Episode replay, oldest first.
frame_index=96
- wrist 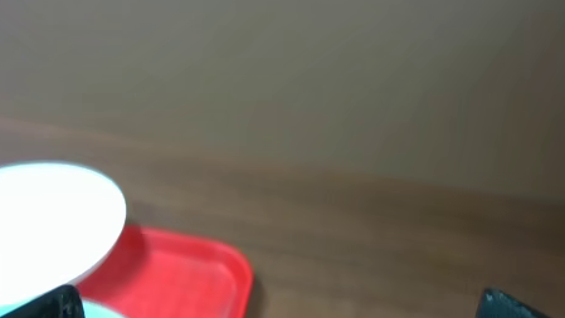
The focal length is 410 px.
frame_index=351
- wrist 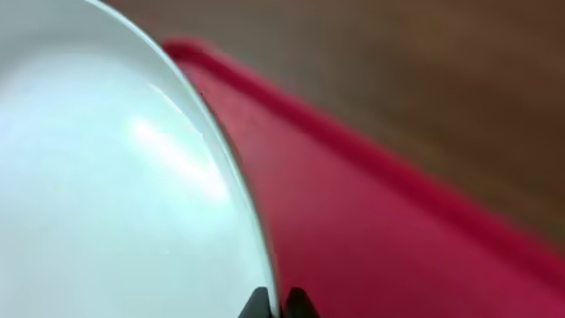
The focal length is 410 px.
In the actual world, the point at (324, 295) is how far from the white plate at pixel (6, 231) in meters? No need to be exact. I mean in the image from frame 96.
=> approx 0.31 metres
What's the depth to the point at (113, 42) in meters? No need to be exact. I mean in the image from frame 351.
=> Maybe 0.12 metres.
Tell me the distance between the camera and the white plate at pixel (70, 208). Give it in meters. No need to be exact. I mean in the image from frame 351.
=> It's 0.13 metres away.
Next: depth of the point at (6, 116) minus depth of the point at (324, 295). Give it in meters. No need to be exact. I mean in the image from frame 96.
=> About 0.26 metres further away.
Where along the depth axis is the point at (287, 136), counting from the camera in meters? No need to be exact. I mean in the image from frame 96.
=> Its depth is about 0.61 metres.
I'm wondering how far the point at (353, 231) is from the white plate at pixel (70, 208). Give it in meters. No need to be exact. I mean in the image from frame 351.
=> Looks like 0.17 metres.
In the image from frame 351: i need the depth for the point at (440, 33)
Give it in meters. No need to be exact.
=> Roughly 0.28 metres.
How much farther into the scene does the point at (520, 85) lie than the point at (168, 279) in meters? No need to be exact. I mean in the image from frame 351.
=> The point at (520, 85) sits 0.14 metres further back.
